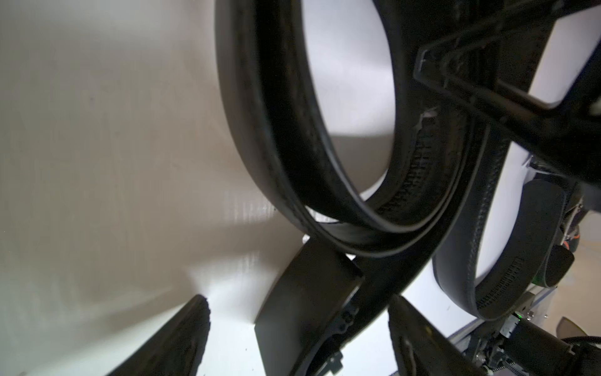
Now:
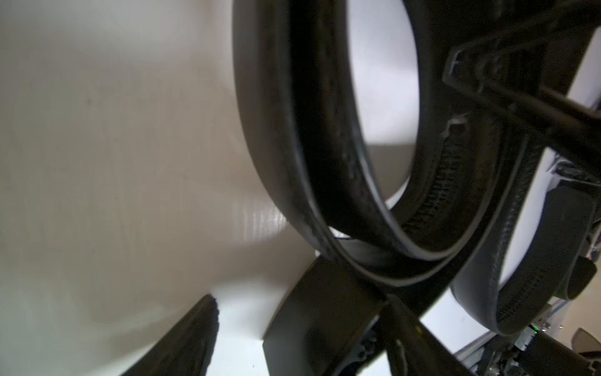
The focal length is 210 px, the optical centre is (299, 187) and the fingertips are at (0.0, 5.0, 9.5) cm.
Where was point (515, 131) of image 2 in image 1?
[478, 122]
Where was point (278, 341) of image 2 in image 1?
[269, 323]
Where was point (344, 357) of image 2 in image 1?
[325, 329]
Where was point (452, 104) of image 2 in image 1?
[423, 99]
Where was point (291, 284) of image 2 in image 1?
[282, 268]
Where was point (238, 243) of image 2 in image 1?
[229, 230]
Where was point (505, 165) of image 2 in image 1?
[470, 153]
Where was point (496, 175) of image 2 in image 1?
[463, 162]
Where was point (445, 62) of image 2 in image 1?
[415, 61]
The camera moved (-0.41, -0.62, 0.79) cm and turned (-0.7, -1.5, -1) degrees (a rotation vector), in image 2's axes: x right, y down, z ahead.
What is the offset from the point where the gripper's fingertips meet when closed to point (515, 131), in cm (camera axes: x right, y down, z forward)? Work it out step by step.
Match in image 1: (478, 122)
Lens distortion: small
With the camera's turn undone = (478, 122) rotated by (0.7, 1.5, 1) degrees = (490, 121)
Parallax in x = 490 - 515 = -25 px
Pixels from centre = 490 - 299 = 191 px
Depth = (focal length * move right - pixels from centre * move ahead) / parallax = (210 * (-0.41) - 191 * 0.79) / (-25) = (-86.1 - 150.89) / (-25) = -236.99 / (-25) = 9.5 cm
Right of the camera = (x - centre x) * depth / focal length = (515 - 299) * 9.5 / 210 = 9.8 cm
Down from the camera = (y - centre y) * depth / focal length = (131 - 187) * 9.5 / 210 = -2.5 cm
Offset = (right, down, depth) - fingertips = (9.8, -2.5, 9.5) - (0.0, 5.0, 9.5) = (9.8, -7.5, 0.0) cm
Would the fingertips close on that exact spot? no
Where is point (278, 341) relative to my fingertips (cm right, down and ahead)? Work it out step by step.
Match in image 1: (269, 323)
Lens distortion: small
With the camera's turn undone = (269, 323) rotated by (0.7, 1.5, 1) degrees = (272, 318)
Parallax in y = 318 - 341 = -23 px
Pixels from centre = 318 - 187 = 131 px
Depth = (focal length * move down - pixels from centre * move ahead) / parallax = (210 * (-0.62) - 131 * 0.79) / (-23) = (-130.2 - 103.49) / (-23) = -233.69 / (-23) = 10.2 cm
Right of the camera ≈ -1.0 cm
Down from the camera ≈ 7.1 cm
Offset = (right, down, depth) - fingertips = (-1.0, 7.1, 10.2) - (0.0, 5.0, 9.5) = (-1.0, 2.1, 0.7) cm
Would the fingertips close on that exact spot? no
